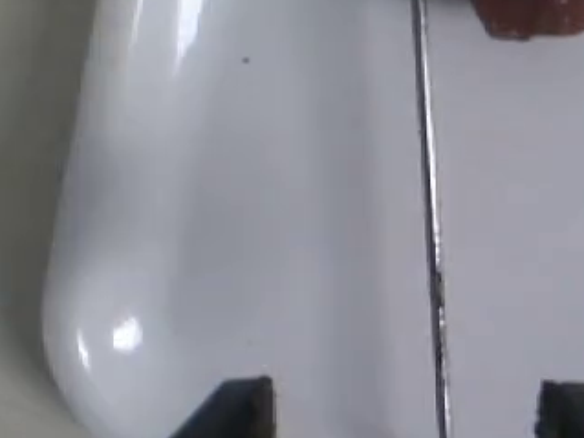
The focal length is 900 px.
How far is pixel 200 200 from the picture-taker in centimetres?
16.7

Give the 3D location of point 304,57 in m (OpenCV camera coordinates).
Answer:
(0.002, -0.028, 0.156)

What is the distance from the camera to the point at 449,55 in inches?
5.98

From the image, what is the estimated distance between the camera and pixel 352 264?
0.166 metres

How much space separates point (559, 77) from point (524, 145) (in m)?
0.013

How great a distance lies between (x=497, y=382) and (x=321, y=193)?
49 mm

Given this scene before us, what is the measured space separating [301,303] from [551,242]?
4.8cm

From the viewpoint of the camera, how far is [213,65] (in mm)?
159

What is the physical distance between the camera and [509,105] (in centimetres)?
15.2

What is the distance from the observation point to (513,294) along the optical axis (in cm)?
16.2

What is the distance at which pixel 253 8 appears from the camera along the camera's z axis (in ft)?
0.510

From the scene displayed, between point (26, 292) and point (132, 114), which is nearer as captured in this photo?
point (132, 114)

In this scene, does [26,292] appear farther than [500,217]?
Yes

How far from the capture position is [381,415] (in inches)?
6.86

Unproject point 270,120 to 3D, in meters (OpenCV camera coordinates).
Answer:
(-0.004, -0.018, 0.161)

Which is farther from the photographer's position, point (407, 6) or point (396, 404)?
point (396, 404)

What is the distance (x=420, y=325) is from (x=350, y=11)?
2.31 inches

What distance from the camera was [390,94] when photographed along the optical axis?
0.510 feet

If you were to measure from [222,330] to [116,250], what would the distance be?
2.5 cm

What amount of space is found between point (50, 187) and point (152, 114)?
0.089 ft

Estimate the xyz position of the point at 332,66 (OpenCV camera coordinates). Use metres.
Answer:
(0.007, -0.026, 0.156)
